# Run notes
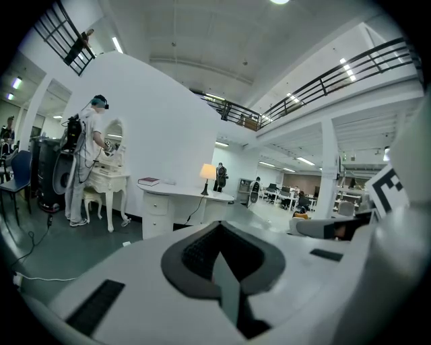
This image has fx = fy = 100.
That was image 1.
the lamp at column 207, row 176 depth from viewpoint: 114 centimetres.
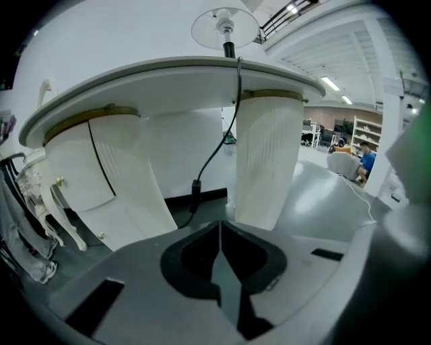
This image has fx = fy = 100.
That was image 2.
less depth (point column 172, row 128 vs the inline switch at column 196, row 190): The inline switch at column 196, row 190.
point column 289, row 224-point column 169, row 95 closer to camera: Point column 169, row 95.
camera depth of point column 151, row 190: 38 centimetres.
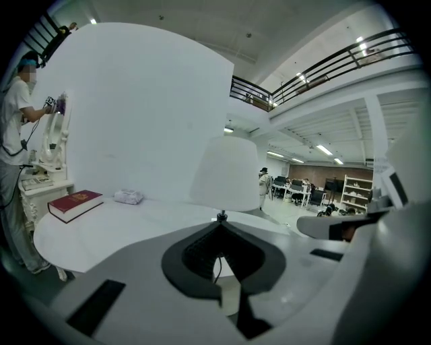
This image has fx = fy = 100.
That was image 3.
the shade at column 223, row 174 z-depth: 24 centimetres.
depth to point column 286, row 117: 206 centimetres.
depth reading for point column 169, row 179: 65 centimetres.
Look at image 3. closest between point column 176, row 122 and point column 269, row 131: Point column 176, row 122.
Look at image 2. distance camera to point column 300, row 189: 93 centimetres.
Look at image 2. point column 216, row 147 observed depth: 74 centimetres.
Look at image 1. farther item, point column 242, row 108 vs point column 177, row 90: Point column 242, row 108.
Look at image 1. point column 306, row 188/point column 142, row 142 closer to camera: Point column 142, row 142.
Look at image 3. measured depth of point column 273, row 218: 250 centimetres.
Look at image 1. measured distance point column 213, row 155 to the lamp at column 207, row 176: 348 centimetres.
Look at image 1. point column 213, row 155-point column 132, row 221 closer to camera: Point column 132, row 221.
